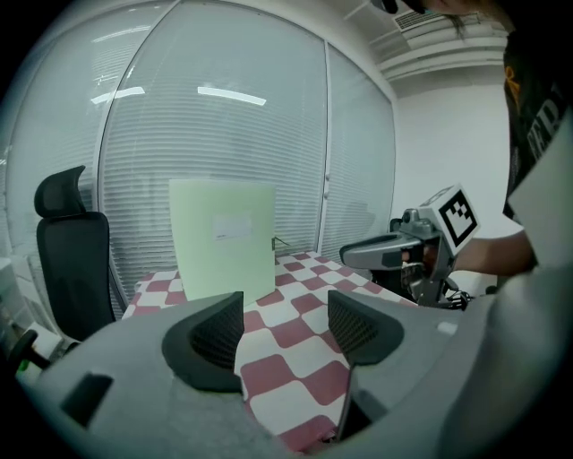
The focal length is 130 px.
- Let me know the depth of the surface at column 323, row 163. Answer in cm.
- 74.4 centimetres
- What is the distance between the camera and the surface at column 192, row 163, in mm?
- 438 millimetres
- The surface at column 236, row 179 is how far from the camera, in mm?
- 541 millimetres
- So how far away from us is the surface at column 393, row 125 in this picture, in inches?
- 44.6 inches
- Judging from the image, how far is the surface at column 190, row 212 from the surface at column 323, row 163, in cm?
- 74.7 centimetres
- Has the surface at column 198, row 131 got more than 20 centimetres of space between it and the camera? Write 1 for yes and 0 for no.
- 1
